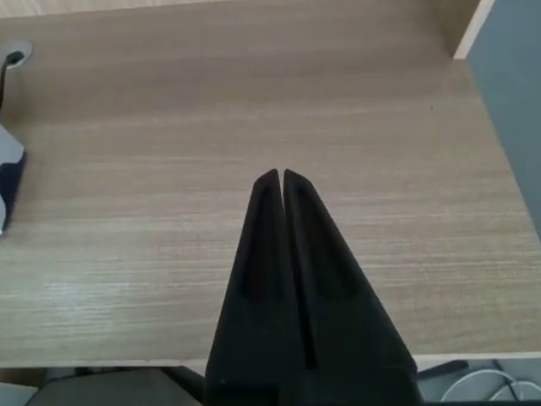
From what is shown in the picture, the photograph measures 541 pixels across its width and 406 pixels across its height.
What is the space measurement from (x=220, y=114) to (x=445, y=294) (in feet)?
0.951

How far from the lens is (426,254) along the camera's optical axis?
36.0 cm

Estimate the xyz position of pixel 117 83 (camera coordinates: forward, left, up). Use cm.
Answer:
(46.2, 18.7, 14.7)

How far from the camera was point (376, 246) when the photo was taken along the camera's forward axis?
0.362 m

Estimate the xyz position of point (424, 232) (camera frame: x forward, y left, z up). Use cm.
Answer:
(37.0, -14.3, -2.8)

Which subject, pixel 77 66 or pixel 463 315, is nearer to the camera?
pixel 463 315

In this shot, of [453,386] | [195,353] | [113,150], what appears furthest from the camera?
[453,386]

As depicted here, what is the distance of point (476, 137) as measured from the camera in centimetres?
42.3

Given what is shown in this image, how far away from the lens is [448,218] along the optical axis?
37.7 centimetres

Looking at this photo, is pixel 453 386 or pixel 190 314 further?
pixel 453 386

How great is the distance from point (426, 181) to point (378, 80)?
5.56 inches

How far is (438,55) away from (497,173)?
0.564 ft

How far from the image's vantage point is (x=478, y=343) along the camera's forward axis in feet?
1.055

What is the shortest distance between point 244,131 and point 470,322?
28.0 centimetres

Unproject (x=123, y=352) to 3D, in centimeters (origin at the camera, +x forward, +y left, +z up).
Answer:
(31.2, 12.1, -12.4)

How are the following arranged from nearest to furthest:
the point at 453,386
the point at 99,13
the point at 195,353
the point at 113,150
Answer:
the point at 195,353 → the point at 113,150 → the point at 99,13 → the point at 453,386

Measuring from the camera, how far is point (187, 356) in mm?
314

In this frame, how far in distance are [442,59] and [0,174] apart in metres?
0.510

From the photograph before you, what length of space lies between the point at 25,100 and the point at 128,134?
0.150m

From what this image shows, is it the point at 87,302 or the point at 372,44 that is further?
the point at 372,44

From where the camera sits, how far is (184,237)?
360 millimetres

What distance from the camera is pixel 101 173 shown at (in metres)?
0.396

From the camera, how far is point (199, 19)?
20.55 inches
